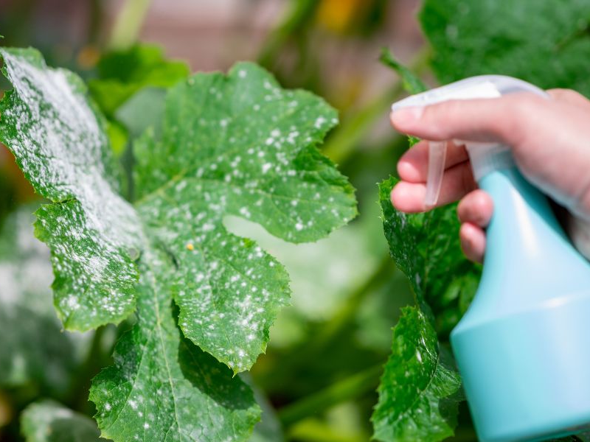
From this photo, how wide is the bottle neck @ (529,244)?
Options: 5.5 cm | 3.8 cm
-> 3.8 cm
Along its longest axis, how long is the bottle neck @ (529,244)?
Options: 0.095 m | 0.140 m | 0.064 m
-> 0.064 m
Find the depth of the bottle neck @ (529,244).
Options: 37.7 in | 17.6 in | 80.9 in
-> 17.6 in
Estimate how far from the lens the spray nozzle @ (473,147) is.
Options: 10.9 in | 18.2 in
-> 18.2 in
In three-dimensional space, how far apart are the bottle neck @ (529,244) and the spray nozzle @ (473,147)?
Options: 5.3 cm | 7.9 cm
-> 5.3 cm
